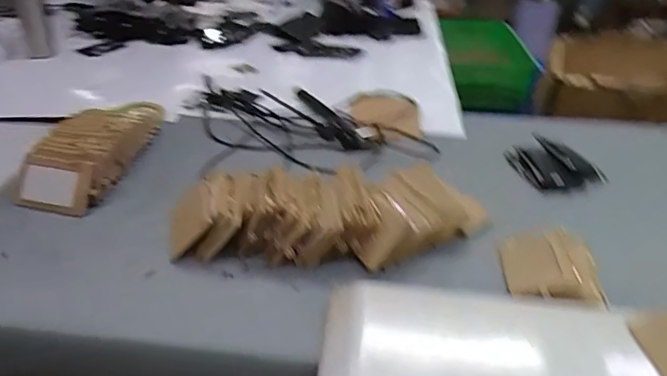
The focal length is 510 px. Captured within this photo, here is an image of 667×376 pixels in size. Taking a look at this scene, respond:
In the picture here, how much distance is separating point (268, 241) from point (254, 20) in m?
0.975

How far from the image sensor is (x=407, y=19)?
1.435m

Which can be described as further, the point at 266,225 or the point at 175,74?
the point at 175,74

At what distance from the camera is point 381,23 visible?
1.359 m

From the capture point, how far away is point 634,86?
1.370 metres

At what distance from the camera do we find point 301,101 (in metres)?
1.050

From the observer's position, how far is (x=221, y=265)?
617mm

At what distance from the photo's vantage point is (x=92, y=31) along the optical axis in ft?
3.808

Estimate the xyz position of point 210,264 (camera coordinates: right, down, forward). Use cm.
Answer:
(-14.9, 9.3, 61.8)

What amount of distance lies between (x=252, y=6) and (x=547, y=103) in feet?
3.160

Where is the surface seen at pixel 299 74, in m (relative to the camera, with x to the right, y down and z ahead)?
(-0.081, -0.274, 1.235)

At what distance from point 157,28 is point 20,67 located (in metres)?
0.302

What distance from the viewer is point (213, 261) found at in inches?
24.48

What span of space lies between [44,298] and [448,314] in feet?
1.403

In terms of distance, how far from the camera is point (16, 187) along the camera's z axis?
692 millimetres

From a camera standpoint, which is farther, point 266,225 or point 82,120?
point 82,120

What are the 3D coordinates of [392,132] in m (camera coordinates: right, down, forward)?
(0.103, -0.097, 0.897)

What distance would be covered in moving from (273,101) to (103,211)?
0.402 m

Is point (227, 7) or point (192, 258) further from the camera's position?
point (227, 7)

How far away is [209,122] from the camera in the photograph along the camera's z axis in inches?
36.78

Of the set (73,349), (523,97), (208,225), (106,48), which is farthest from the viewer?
(523,97)

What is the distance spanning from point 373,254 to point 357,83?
817 mm

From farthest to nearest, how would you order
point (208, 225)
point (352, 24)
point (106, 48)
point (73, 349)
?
1. point (352, 24)
2. point (106, 48)
3. point (208, 225)
4. point (73, 349)
